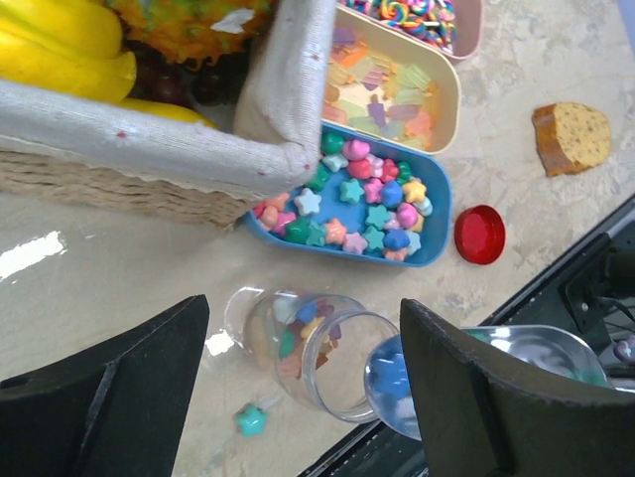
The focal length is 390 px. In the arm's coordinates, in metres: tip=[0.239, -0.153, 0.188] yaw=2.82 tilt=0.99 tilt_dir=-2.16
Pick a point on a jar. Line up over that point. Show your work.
Jar: at (314, 340)
Spot straight below the gripper: (226, 291)
Gap right in the picture ≈ 0.029 m
Gap up in the picture ≈ -0.023 m
Picture right, in the arm's axes = (cos(yaw), sin(yaw)) = (cos(2.82), sin(2.82)) = (-0.949, 0.316)
Picture up, in the arm's axes = (-sin(yaw), cos(yaw)) = (-0.316, -0.949)
Move = gap right · picture right + gap up · picture up = 0.029 · (-0.949, 0.316) + (-0.023) · (-0.316, -0.949) = (-0.020, 0.031) m
Target = tip + move = (0.239, -0.153) + (-0.020, 0.031) = (0.219, -0.122) m
Distance to move = √((-0.020)² + 0.031²) = 0.037 m
Lined up already (within 0.02 m)? 0.037 ≥ 0.02, so no
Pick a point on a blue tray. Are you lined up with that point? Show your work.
Blue tray: at (424, 168)
Spot straight below the gripper: (226, 291)
Gap right in the picture ≈ 0.173 m
Gap up in the picture ≈ 0.114 m
Picture right, in the arm's axes = (cos(yaw), sin(yaw)) = (cos(2.82), sin(2.82)) = (-0.949, 0.316)
Picture up, in the arm's axes = (-sin(yaw), cos(yaw)) = (-0.316, -0.949)
Move = gap right · picture right + gap up · picture up = 0.173 · (-0.949, 0.316) + 0.114 · (-0.316, -0.949) = (-0.200, -0.054) m
Target = tip + move = (0.239, -0.153) + (-0.200, -0.054) = (0.039, -0.207) m
Distance to move = √((-0.200)² + (-0.054)²) = 0.207 m
Lined up (within 0.02 m)? 0.207 ≥ 0.02, so no
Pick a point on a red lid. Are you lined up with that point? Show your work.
Red lid: at (479, 228)
Spot straight below the gripper: (226, 291)
Gap right in the picture ≈ 0.274 m
Gap up in the picture ≈ 0.068 m
Picture right, in the arm's axes = (cos(yaw), sin(yaw)) = (cos(2.82), sin(2.82)) = (-0.949, 0.316)
Picture up, in the arm's axes = (-sin(yaw), cos(yaw)) = (-0.316, -0.949)
Move = gap right · picture right + gap up · picture up = 0.274 · (-0.949, 0.316) + 0.068 · (-0.316, -0.949) = (-0.282, 0.022) m
Target = tip + move = (0.239, -0.153) + (-0.282, 0.022) = (-0.043, -0.131) m
Distance to move = √((-0.282)² + 0.022²) = 0.283 m
Lined up (within 0.02 m)? 0.283 ≥ 0.02, so no
